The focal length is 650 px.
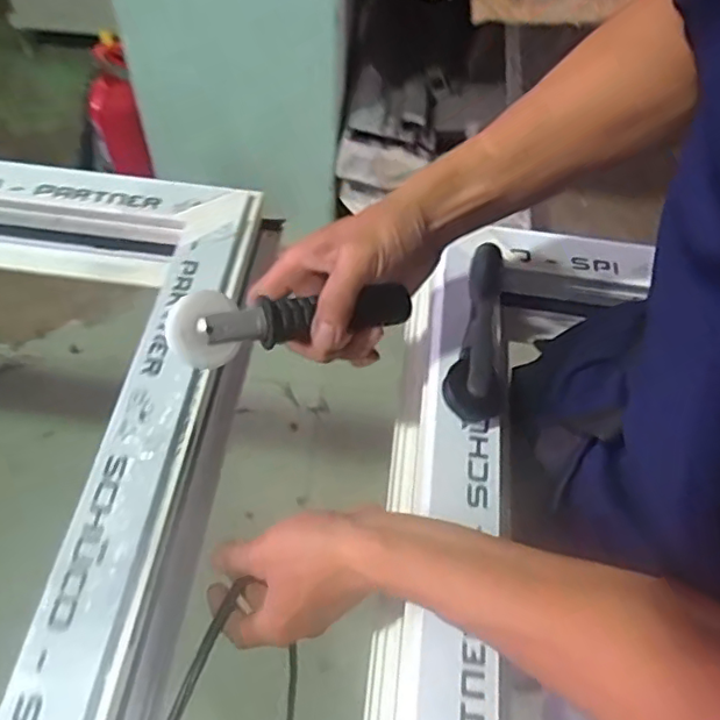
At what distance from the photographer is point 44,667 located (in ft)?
1.288

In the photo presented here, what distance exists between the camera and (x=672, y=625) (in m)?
0.308

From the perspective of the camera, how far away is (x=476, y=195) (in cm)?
43.1

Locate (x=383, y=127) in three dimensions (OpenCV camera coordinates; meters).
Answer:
(0.052, -0.519, 1.434)

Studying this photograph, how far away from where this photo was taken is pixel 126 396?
49.4 cm

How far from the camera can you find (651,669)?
0.979 feet

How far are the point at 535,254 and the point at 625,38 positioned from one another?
214 mm

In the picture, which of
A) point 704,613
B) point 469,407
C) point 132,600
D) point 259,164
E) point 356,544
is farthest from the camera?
point 259,164

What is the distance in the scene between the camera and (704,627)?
0.304m

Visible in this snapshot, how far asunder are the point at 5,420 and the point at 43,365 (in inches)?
5.85

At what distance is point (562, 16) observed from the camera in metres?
1.266

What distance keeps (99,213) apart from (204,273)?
13.0cm

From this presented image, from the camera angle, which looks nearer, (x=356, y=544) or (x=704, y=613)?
(x=704, y=613)

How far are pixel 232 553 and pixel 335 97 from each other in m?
1.195

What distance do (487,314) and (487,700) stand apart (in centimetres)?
27.6

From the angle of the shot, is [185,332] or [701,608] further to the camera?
[185,332]

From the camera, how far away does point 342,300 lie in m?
0.410

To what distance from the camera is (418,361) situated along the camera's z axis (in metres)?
0.587

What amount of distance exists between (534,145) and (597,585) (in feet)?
0.864

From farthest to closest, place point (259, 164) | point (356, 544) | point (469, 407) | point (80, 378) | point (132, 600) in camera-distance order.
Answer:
point (80, 378), point (259, 164), point (469, 407), point (132, 600), point (356, 544)

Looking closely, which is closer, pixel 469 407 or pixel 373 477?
pixel 469 407

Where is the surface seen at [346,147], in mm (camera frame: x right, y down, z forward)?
(-31, -478, 1444)

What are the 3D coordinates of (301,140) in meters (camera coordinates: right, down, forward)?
(-0.130, -0.494, 1.442)
